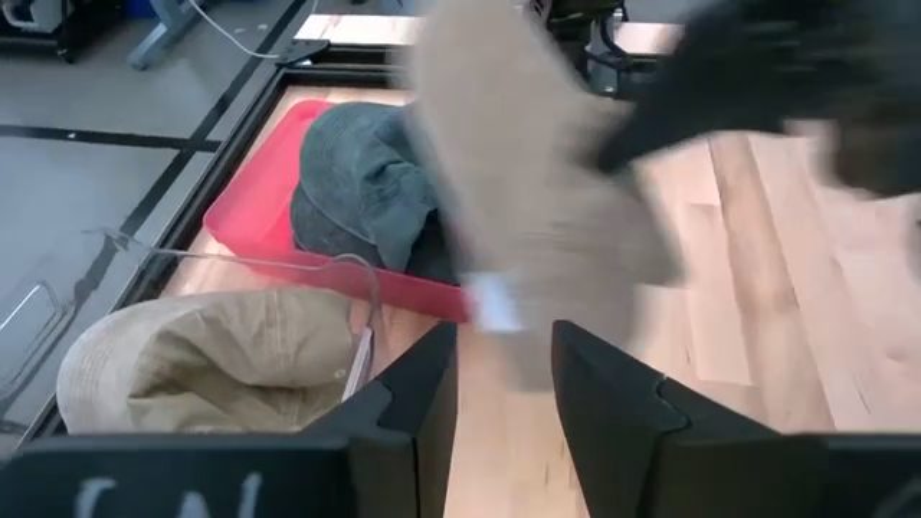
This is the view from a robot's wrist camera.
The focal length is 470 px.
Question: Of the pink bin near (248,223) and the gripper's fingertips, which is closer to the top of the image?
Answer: the pink bin near (248,223)

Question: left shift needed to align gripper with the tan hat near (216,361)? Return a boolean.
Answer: true

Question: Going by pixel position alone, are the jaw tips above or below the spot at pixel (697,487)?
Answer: above

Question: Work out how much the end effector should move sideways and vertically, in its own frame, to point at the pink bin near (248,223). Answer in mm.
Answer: left 216 millimetres, then down 60 millimetres

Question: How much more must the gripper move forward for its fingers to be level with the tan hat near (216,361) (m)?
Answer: ~0.161 metres

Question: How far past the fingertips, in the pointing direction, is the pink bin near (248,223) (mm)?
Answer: ~329 millimetres

